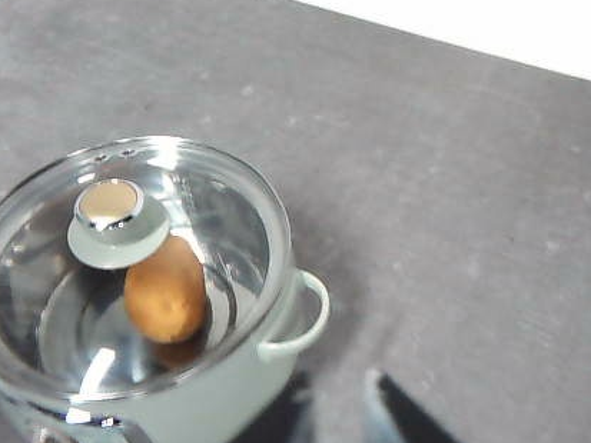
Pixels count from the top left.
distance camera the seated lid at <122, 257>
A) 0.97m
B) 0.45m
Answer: B)
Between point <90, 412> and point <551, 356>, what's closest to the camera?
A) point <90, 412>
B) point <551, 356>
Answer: A)
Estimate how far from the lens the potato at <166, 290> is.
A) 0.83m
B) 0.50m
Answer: B)
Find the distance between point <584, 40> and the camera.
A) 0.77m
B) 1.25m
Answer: A)
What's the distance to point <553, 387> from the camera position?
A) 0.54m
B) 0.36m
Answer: A)
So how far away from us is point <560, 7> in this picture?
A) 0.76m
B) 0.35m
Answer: A)
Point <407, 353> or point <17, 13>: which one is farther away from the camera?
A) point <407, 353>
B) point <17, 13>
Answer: B)
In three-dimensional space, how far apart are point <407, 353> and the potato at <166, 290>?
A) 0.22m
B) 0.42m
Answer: A)
